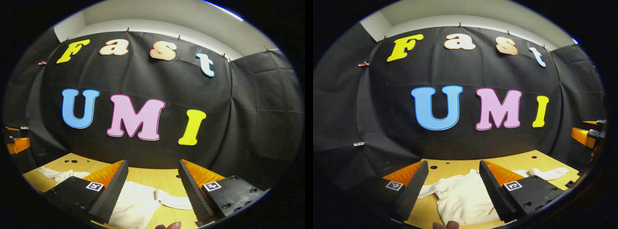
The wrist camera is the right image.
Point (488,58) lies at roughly 645 millimeters from the camera.
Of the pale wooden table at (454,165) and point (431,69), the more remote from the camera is the pale wooden table at (454,165).
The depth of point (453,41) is 615 millimeters.
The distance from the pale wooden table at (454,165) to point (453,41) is 1120 millimeters.
